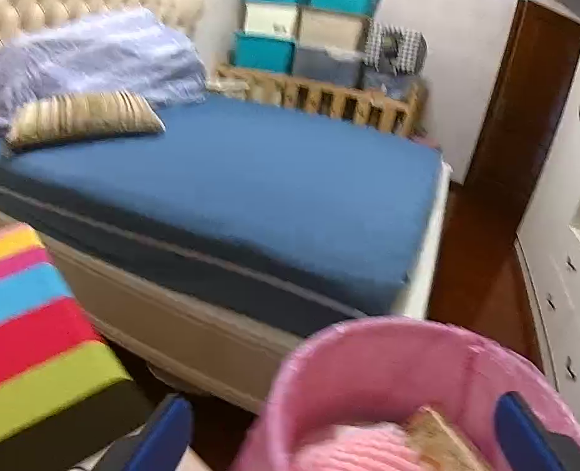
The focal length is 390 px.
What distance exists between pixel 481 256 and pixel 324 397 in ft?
7.633

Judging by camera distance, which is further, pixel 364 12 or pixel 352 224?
pixel 364 12

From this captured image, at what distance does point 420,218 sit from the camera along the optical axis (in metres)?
0.940

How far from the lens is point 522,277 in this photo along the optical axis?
206.1cm

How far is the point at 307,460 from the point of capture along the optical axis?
19.6 centimetres

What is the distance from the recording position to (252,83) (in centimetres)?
314.9

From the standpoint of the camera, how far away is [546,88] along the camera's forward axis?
2.700 meters

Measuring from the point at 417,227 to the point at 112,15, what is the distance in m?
1.763

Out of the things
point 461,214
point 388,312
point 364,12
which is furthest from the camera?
point 461,214

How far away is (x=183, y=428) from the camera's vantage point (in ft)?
0.331

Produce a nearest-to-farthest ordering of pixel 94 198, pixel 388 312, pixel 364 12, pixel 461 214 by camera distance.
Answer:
pixel 388 312 → pixel 94 198 → pixel 364 12 → pixel 461 214

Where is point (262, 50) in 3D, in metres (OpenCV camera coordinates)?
(-0.278, -1.587, 3.032)

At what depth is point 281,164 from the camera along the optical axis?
3.641 feet

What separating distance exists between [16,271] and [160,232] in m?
0.455

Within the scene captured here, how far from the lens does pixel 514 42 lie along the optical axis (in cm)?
272.5

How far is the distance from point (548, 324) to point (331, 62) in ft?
7.923

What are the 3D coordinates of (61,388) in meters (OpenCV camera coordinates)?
(-0.150, 0.089, 0.200)

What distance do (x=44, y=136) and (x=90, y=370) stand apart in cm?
109.4

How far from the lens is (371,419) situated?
0.290 m

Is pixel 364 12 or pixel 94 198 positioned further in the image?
pixel 364 12

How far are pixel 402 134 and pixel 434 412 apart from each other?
2759 mm

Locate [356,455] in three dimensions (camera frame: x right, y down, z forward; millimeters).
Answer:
(36, 126, 194)

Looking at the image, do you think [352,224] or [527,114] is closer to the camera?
[352,224]
